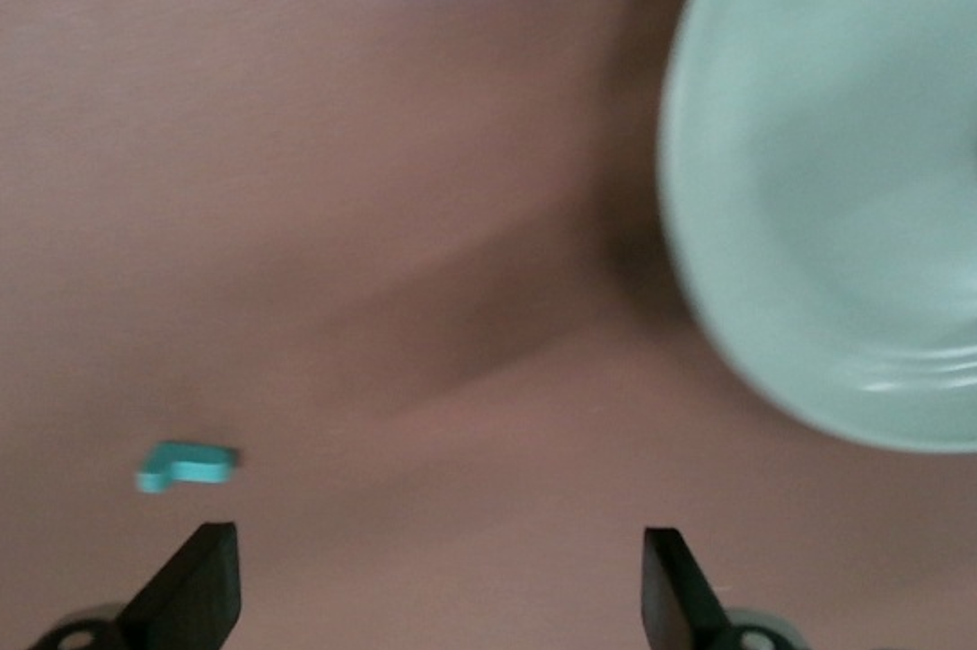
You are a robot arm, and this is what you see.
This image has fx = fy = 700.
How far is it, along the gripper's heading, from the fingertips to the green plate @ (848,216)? Around 4.1 cm forward.
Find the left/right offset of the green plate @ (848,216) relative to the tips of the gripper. Around 11.2 cm right.
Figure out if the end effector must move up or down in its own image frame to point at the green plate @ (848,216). Nudge it up.
